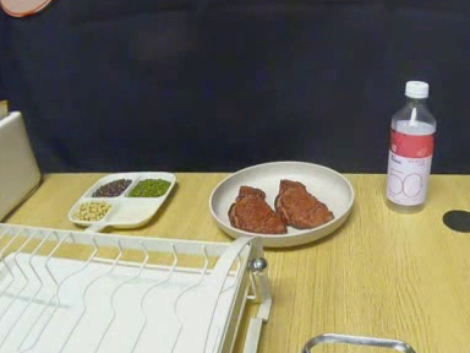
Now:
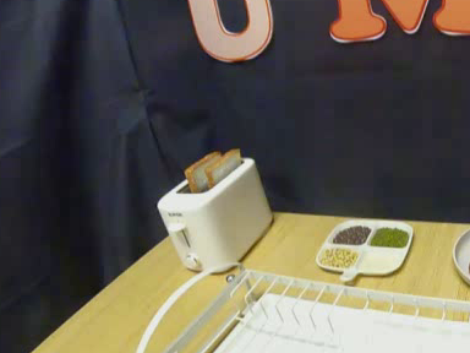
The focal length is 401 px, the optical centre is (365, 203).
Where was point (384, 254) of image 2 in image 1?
[140, 205]
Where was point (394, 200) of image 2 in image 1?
[169, 152]
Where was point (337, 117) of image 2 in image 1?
[110, 66]
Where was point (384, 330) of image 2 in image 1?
[117, 285]
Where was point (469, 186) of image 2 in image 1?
[248, 135]
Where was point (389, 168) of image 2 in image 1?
[160, 120]
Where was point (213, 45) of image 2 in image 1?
[9, 1]
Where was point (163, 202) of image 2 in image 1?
out of view
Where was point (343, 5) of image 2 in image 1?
out of view
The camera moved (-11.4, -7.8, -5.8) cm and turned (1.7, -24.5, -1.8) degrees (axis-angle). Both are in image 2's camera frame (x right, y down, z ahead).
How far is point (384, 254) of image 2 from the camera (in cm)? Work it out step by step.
In image 1: (140, 205)
Lens distortion: too large to triangulate
Depth by eye: about 63.0 cm
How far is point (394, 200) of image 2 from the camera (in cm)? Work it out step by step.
In image 1: (169, 152)
Lens distortion: too large to triangulate
Depth by eye: about 84.9 cm
